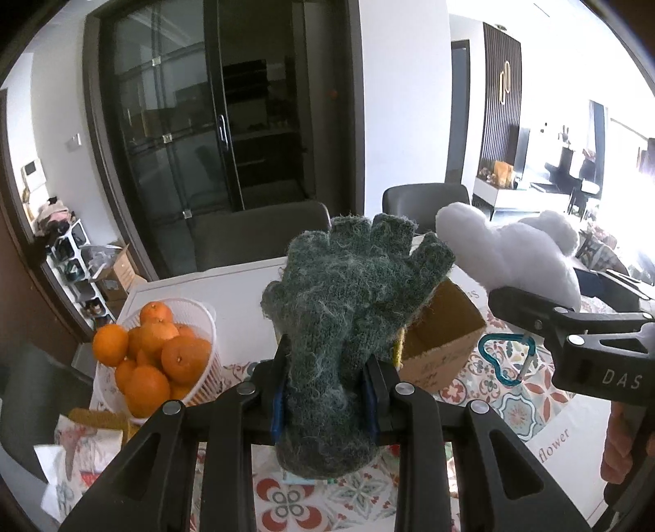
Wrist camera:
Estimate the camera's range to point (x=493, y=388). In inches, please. ~12.7 inches
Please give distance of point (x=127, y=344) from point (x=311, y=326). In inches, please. ~17.5 inches
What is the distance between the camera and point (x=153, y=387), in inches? ~9.8 inches
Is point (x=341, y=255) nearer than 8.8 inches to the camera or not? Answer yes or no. yes
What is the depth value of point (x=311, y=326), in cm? ~8.5 centimeters
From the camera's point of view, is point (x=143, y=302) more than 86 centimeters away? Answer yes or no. no
